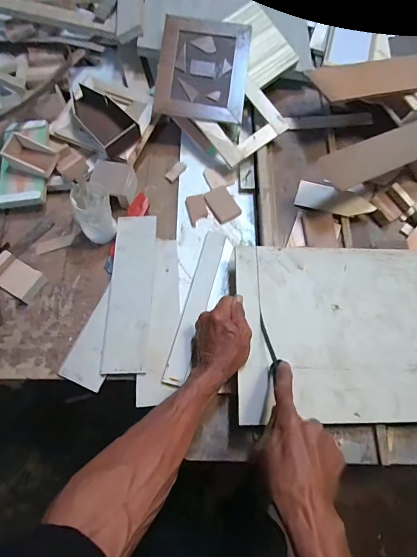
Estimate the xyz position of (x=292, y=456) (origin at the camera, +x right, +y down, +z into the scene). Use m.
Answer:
(0.080, 0.170, 0.332)

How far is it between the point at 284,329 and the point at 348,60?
0.57m

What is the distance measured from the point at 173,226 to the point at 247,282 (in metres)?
0.18

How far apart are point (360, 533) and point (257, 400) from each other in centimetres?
96.3

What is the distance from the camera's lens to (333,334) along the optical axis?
503 mm

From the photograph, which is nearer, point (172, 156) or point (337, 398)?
point (337, 398)

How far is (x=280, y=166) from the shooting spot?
2.142 feet

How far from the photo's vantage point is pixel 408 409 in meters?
0.47

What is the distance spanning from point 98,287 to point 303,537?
0.42 metres

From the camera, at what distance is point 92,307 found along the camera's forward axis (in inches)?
21.67

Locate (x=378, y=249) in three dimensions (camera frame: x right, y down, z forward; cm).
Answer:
(27.8, -4.7, 56.9)

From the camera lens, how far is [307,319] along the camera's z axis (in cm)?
50.8

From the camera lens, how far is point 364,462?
461 mm

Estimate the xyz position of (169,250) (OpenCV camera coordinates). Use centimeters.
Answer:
(-6.5, -4.6, 58.3)

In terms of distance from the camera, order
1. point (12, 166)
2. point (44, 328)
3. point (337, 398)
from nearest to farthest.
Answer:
point (337, 398), point (44, 328), point (12, 166)

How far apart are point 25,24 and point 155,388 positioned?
0.77m

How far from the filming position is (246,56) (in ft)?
2.09

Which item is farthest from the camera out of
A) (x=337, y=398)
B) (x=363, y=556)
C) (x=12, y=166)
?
(x=363, y=556)

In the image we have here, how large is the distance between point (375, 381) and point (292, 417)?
196 millimetres

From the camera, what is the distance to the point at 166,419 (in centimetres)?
36.8

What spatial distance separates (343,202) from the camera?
597 millimetres

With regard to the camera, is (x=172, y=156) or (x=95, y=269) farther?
(x=172, y=156)
